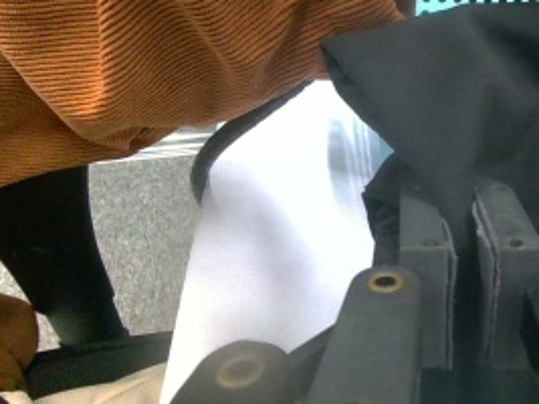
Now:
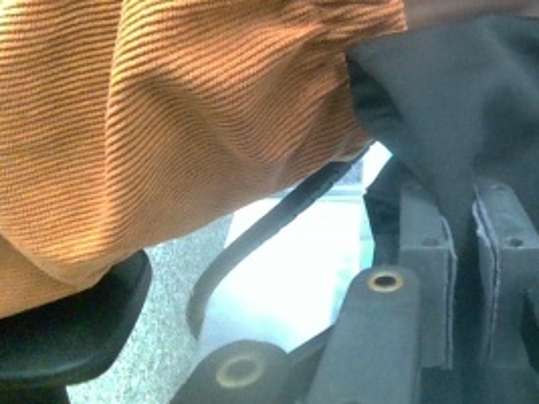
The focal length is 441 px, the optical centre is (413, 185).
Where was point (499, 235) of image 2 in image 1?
moved
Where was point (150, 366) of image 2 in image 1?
[151, 296]
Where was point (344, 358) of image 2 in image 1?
on the gripper
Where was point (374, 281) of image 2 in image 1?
on the gripper
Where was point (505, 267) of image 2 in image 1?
moved
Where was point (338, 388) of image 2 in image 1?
on the gripper
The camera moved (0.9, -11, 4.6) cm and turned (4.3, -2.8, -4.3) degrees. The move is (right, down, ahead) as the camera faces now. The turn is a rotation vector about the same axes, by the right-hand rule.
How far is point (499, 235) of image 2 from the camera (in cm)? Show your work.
Match in image 1: it moved, so can't triangulate
Estimated depth ≈ 8.3 cm
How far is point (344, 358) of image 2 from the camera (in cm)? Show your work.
Match in image 1: it moves with the camera, so can't triangulate
Estimated depth ≈ 5.5 cm
